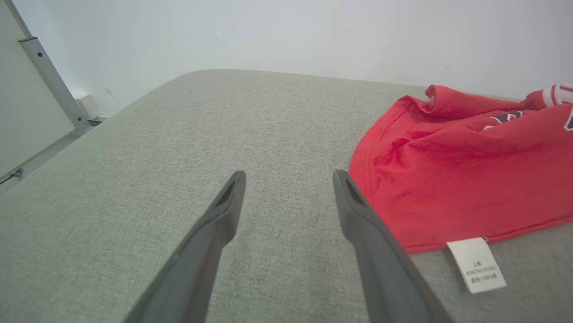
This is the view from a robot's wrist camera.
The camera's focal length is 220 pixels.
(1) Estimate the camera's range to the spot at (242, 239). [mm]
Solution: 163 mm.
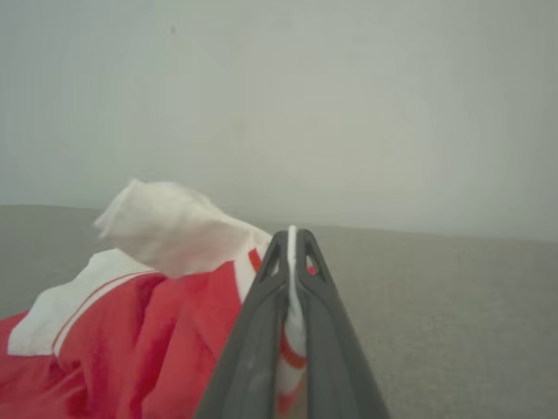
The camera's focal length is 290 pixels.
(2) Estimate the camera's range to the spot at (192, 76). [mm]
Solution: 507 mm.
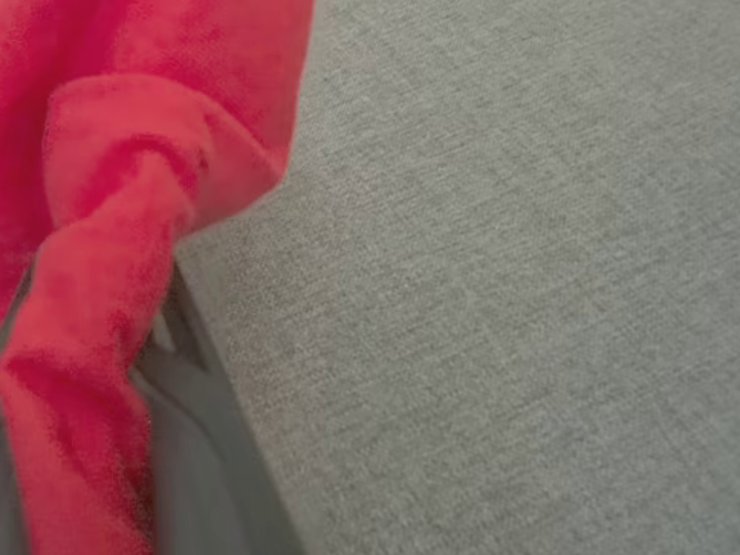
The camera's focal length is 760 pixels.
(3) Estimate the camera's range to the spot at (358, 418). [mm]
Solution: 153 mm.
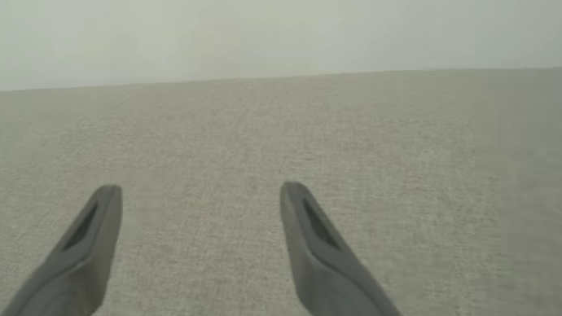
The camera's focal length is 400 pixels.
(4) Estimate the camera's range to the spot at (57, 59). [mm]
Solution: 618 mm.
